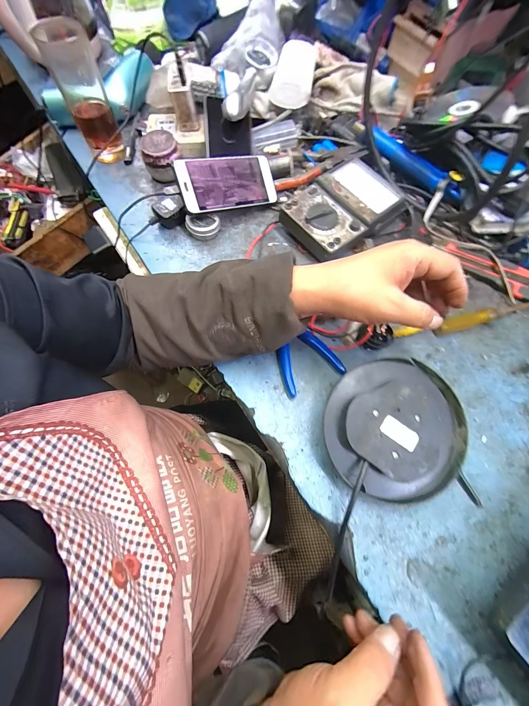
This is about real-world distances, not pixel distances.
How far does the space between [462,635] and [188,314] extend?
41.4 cm

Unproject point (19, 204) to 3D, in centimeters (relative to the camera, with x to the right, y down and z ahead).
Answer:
(-55.7, -33.6, 63.5)

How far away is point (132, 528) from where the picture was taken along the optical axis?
207mm

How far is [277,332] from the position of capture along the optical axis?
0.938 ft

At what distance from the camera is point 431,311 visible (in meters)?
0.275

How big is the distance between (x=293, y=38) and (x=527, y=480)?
805mm

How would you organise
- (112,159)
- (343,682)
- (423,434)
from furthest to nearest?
(112,159)
(423,434)
(343,682)

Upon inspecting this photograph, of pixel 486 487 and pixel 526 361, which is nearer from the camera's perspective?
pixel 486 487

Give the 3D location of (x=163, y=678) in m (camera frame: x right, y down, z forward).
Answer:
(-0.071, 0.226, 0.189)

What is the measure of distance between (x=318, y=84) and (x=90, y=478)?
719 millimetres

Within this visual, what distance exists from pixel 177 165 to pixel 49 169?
1.566ft

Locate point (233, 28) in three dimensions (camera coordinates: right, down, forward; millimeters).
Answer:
(-60, -605, 536)

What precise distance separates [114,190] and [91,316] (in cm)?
34.1

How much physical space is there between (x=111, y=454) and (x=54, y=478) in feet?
0.157

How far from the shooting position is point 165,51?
581 millimetres

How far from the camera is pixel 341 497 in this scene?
0.310m

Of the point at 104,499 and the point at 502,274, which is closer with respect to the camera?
the point at 104,499

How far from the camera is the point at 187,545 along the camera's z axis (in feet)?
0.878

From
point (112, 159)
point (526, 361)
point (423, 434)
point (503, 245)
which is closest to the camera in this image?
point (423, 434)

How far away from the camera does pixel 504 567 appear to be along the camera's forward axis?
0.964ft

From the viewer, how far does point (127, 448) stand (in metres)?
0.240

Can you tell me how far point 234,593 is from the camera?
0.340m

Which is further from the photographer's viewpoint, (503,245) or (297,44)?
(297,44)
